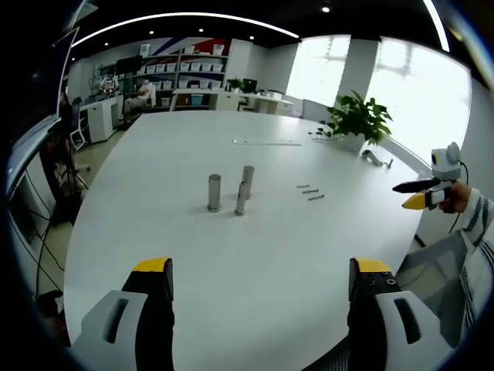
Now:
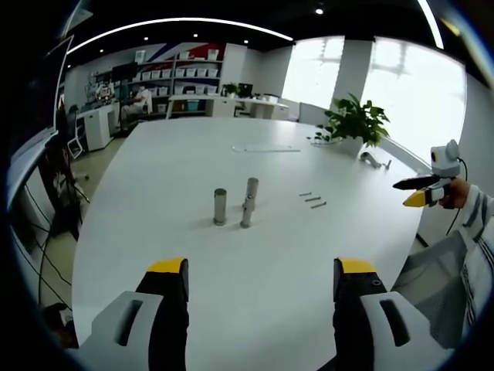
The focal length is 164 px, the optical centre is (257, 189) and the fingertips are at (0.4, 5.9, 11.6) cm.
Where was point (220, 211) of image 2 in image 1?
[214, 197]
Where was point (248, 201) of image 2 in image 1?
[242, 187]
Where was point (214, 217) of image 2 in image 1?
[209, 204]
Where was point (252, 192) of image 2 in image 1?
[247, 179]
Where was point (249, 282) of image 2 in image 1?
[240, 271]
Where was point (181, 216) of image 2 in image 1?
[175, 203]
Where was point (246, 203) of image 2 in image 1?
[240, 190]
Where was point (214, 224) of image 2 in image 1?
[208, 211]
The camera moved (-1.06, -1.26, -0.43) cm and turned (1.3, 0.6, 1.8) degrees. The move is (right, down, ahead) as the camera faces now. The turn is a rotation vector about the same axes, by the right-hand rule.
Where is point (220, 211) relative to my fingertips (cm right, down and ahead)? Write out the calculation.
In image 1: (214, 197)
Lens distortion: small
With the camera's turn undone = (214, 197) rotated by (-1.3, -0.6, -1.8) degrees = (212, 202)
Shift in y = 202 − 211 = -9 px, too small to triangulate
Depth by eye ≈ 26.2 cm
Right of the camera ≈ -6.1 cm
Down from the camera ≈ 3.6 cm
From the fingertips = (right, down, depth) − fingertips = (-6.1, 3.6, 26.2) − (0.4, 5.9, 11.6) = (-6.5, -2.3, 14.6) cm
Would closing now pinch that exact spot? no
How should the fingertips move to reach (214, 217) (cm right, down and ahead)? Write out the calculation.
In image 1: (209, 204)
Lens distortion: small
With the camera's turn undone = (209, 204) rotated by (-1.3, -0.6, -1.8) degrees = (208, 209)
Shift in y = 209 − 217 = -8 px, too small to triangulate
Depth by eye ≈ 27.3 cm
Right of the camera ≈ -7.4 cm
Down from the camera ≈ 4.9 cm
From the fingertips = (right, down, depth) − fingertips = (-7.4, 4.9, 27.3) − (0.4, 5.9, 11.6) = (-7.8, -1.0, 15.7) cm
Would closing now pinch that exact spot? no
